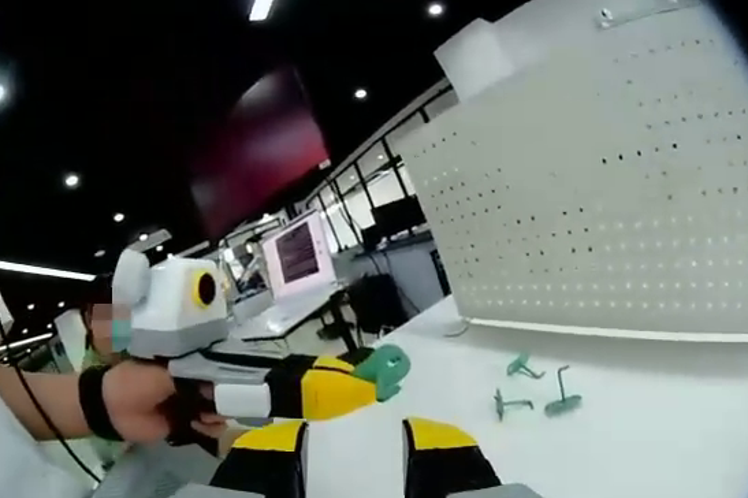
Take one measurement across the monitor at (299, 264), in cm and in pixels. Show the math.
Real size ≈ 21.7 cm
Edges: (288, 225), (306, 289)
Apparent size = √((306 − 288)² + (289 − 225)²) = 66 px
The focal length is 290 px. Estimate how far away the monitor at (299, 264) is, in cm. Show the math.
Depth = focal length × real size ÷ apparent size = 290 × 21.7 ÷ 66 = 95.3 cm
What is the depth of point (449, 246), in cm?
50.8
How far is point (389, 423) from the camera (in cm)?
35.2
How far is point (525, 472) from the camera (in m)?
0.186
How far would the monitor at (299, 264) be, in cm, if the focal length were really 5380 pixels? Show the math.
Depth = focal length × real size ÷ apparent size = 5380 × 21.7 ÷ 66 = 1768.9 cm
